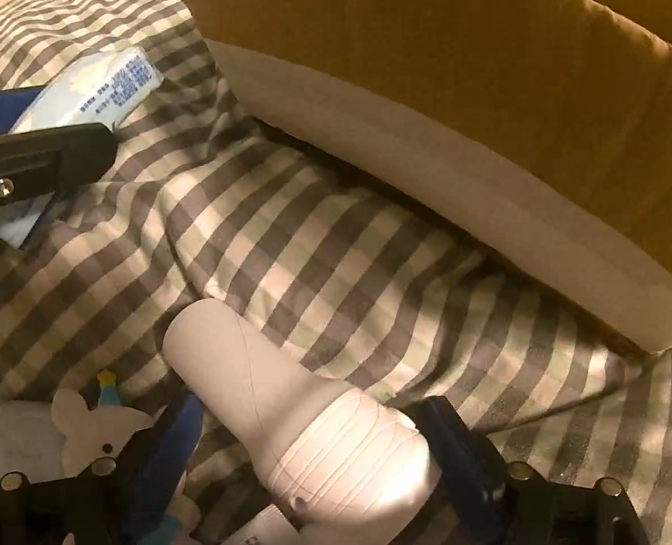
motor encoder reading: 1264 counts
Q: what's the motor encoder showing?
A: the motor encoder reads 1264 counts.
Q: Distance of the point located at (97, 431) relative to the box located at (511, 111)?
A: It comes to 0.152 m.
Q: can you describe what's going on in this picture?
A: a pale, bottle-like object with a ridged wider end lies on a rumpled checked cloth, between the dark fingers of a gripper. a brown cardboard box sits at the top right, and a light blue packet with blue print is at the left near another dark gripper. part of a cartoon animal shows at the bottom left.
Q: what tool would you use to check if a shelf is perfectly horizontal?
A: a spirit level
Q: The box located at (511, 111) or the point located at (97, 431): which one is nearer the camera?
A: Looks like the box.
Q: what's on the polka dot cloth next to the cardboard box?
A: the cloth is checked, not polka dot
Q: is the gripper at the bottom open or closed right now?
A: open, fingers spread apart
